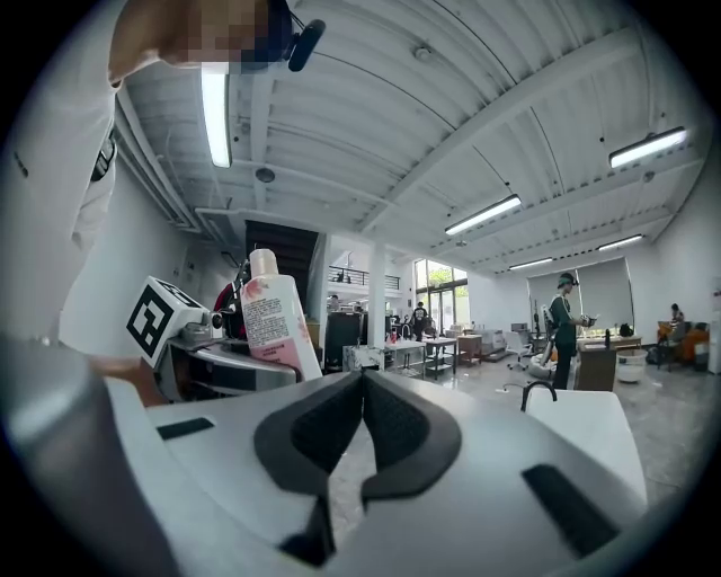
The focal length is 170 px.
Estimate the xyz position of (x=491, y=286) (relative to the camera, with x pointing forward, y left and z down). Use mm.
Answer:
(4917, -4275, -29)

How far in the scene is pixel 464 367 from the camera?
378.0cm

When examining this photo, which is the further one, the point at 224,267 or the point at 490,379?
the point at 224,267

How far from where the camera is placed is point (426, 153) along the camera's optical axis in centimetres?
156.9

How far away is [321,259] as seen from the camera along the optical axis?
3074 mm

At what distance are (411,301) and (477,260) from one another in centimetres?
244.8

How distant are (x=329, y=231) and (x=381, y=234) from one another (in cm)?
102.0

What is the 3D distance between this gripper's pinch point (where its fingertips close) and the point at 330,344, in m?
3.001

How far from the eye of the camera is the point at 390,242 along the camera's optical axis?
11.043 ft

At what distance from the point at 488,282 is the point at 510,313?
1.297 m

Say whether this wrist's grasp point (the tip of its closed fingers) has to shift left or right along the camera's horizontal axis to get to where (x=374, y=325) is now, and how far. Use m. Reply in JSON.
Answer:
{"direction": "right", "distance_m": 0.190}

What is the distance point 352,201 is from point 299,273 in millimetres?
2013

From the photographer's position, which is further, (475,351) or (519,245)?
(475,351)

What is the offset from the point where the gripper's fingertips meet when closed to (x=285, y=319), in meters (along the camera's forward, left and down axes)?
(0.056, 0.073, -0.021)

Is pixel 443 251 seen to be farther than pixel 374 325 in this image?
Yes

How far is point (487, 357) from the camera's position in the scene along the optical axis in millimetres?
4163

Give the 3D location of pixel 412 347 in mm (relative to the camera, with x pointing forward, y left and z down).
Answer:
(2944, -891, 1096)

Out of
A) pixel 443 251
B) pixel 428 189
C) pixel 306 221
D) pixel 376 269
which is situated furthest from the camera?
pixel 443 251

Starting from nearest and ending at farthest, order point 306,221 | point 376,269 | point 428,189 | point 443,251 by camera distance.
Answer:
1. point 428,189
2. point 306,221
3. point 376,269
4. point 443,251

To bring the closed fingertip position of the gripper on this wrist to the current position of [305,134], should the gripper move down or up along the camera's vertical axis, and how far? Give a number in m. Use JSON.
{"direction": "up", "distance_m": 1.636}

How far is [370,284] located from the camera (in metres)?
3.164

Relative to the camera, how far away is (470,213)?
2.525 metres

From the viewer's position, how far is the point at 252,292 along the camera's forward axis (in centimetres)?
16.1

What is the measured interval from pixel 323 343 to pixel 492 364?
441.9 centimetres

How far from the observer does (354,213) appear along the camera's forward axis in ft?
9.202

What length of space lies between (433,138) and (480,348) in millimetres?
4981

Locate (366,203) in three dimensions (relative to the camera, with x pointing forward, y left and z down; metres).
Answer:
(2.519, -0.042, -1.330)
